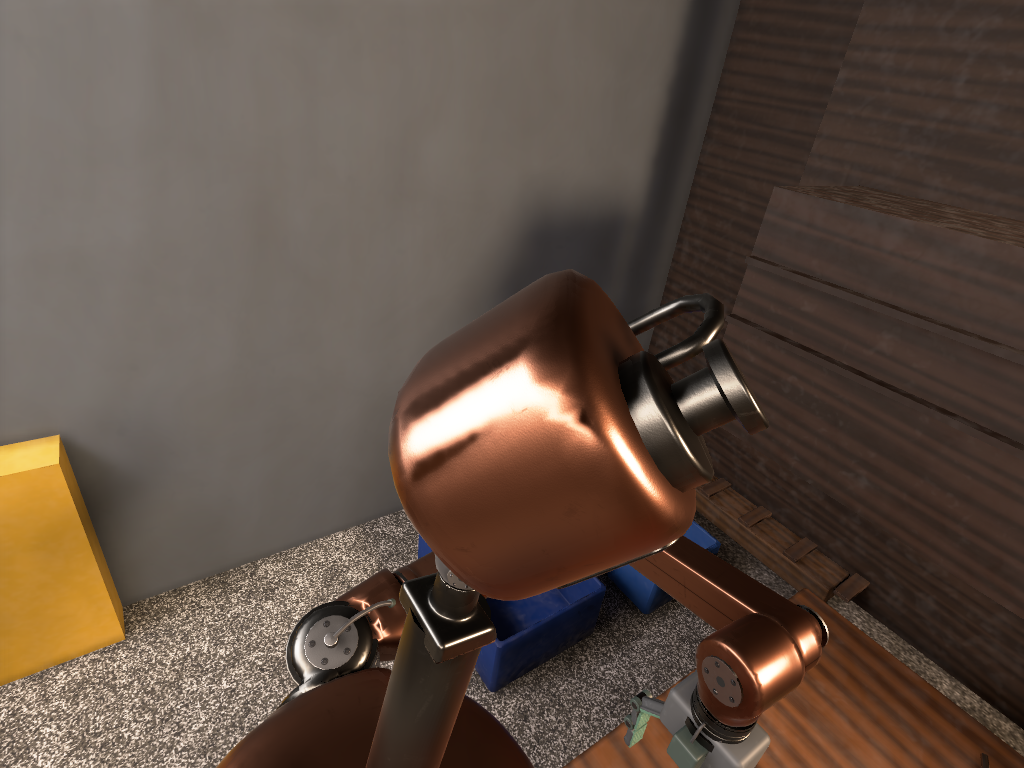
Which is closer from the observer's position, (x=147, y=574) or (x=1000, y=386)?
(x=1000, y=386)

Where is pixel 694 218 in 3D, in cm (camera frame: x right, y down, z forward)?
(83.5, -75.8, 249.6)

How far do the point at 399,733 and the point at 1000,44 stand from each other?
1889 millimetres

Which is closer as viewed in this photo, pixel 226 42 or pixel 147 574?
pixel 226 42

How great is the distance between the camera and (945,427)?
3.782ft

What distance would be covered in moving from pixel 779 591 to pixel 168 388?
2.363 metres

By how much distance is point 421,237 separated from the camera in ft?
6.026

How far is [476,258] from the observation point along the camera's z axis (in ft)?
6.567

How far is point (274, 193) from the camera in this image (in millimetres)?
1520

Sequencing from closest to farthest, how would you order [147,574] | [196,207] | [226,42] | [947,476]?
[947,476] < [226,42] < [196,207] < [147,574]

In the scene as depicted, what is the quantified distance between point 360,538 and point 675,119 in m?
2.147

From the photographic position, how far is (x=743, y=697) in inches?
20.03

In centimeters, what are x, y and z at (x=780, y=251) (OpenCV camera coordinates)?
(67.4, -33.2, 136.8)

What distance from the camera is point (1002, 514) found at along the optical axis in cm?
110.2

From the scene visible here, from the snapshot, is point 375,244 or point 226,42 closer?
point 226,42

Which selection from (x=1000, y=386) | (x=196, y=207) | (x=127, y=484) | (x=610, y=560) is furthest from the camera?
(x=127, y=484)

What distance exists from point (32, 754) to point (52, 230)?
4.531ft

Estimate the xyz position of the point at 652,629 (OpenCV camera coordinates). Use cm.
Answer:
(52.0, 90.9, 201.8)

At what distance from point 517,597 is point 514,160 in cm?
187.5

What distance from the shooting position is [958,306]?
1.093m

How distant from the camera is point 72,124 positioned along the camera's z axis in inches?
48.11

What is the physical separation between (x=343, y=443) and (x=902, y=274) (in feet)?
5.836

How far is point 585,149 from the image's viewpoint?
6.715 ft
